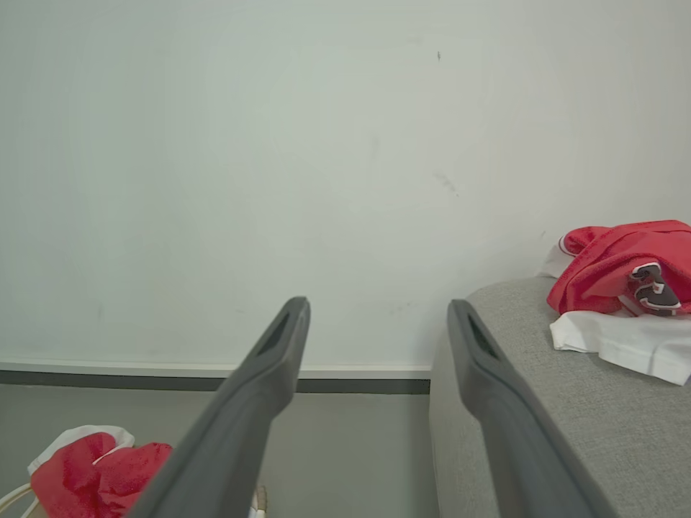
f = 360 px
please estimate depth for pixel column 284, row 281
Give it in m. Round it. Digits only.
0.62
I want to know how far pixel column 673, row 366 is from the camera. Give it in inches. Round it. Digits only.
9
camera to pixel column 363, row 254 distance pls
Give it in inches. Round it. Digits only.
23
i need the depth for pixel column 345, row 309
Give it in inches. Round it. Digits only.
25
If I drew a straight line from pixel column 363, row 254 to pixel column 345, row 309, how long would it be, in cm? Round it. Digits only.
11
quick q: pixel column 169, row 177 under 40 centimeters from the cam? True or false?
false
